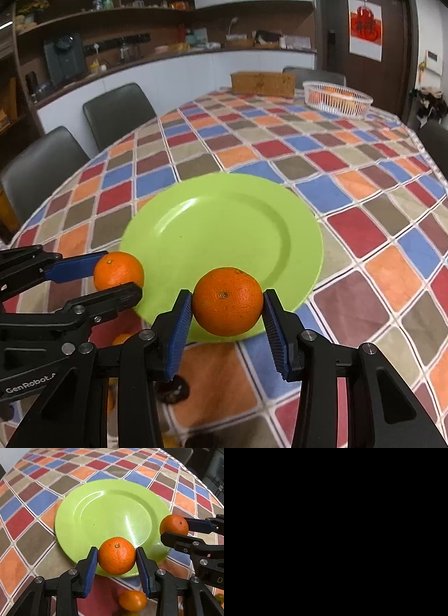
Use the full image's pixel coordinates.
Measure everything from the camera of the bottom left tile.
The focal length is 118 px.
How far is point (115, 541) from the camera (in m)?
0.11
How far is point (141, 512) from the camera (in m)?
0.24
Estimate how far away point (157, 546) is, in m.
0.18
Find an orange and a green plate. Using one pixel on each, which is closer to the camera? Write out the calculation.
Orange: pixel (116, 558), depth ≈ 9.9 cm
Green plate: pixel (98, 508), depth ≈ 23.2 cm
Compare the depths: 9.9 < 23.2
Closer to the camera: orange
